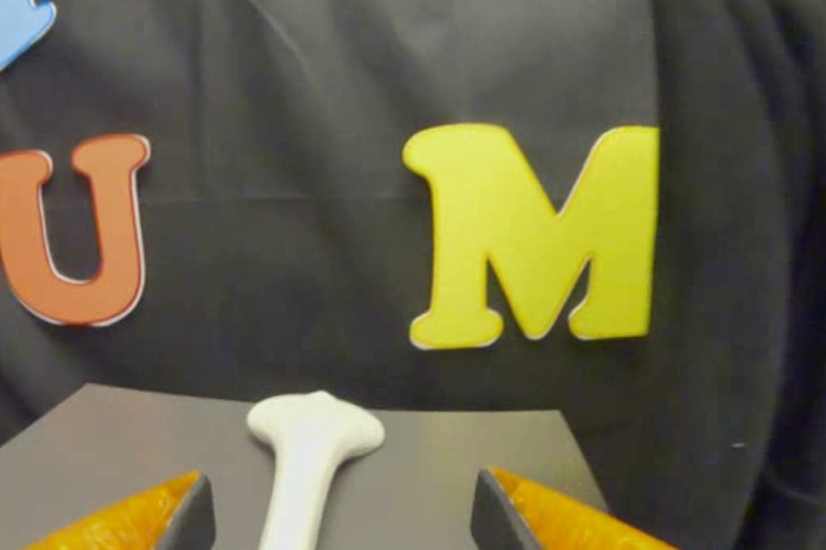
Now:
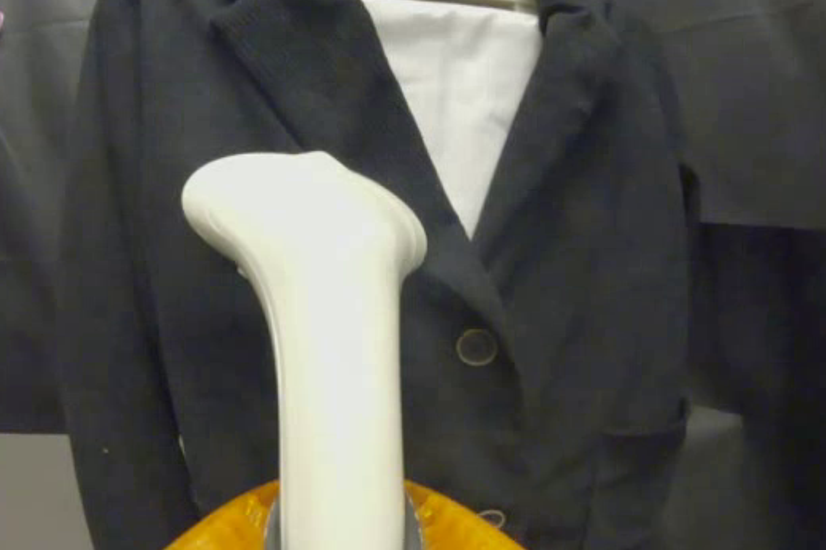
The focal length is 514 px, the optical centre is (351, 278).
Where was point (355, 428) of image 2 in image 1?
moved
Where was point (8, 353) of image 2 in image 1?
[282, 307]
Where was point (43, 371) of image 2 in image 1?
[325, 330]
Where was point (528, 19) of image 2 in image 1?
out of view
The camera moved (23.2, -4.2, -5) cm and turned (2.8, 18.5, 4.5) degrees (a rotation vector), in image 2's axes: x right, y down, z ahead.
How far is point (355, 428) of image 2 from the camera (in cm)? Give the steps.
Same point in image 1: it moved, so can't triangulate
Estimated depth ≈ 11.3 cm
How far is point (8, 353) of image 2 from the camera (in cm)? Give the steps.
Same point in image 1: (282, 307)
Lens distortion: too large to triangulate
Estimated depth ≈ 64.1 cm
